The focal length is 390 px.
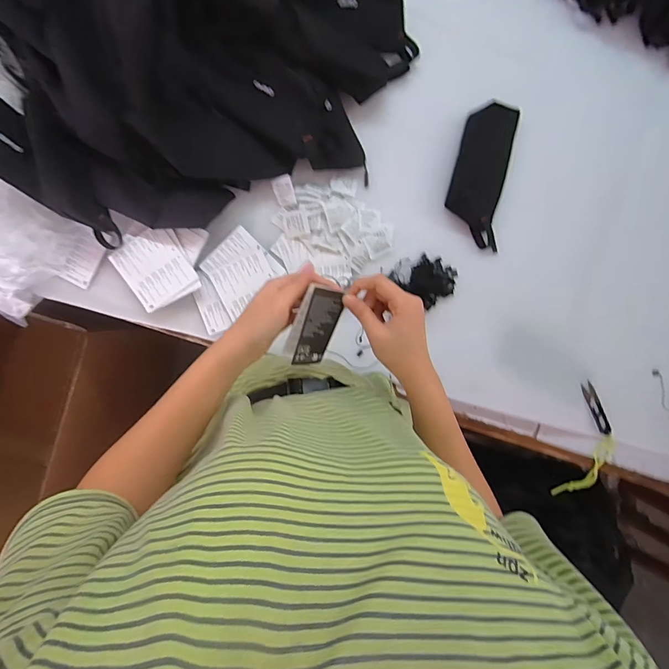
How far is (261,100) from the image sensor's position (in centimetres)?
53.7

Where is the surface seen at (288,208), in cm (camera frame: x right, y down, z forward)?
(-7.3, -19.8, 60.7)

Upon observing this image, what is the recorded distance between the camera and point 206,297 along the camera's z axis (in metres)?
0.601

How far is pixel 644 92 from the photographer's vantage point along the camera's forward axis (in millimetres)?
663

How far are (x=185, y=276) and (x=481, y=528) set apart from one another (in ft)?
1.639

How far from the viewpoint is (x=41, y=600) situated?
20.7cm

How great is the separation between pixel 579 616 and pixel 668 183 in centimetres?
76.1

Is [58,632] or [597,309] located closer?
[58,632]

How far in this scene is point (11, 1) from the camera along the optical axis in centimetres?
42.7

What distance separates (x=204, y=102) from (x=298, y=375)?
1.244 feet

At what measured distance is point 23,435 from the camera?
4.805 feet

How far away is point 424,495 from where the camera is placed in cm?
27.6

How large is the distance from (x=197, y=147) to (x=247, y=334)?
12.19 inches

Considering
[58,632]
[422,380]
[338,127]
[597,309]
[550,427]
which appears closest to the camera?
[58,632]

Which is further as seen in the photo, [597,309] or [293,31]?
[597,309]

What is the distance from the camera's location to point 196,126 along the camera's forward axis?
1.691 feet

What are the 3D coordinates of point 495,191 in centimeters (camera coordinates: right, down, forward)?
(25.5, -22.7, 61.4)

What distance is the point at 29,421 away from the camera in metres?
1.533

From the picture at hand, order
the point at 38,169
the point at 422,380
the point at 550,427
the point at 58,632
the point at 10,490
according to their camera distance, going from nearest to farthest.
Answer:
the point at 58,632, the point at 422,380, the point at 38,169, the point at 550,427, the point at 10,490

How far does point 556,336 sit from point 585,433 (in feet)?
0.562

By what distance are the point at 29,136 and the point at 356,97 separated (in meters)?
0.447

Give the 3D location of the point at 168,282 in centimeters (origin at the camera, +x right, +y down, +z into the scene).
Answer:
(-24.7, -7.7, 57.4)
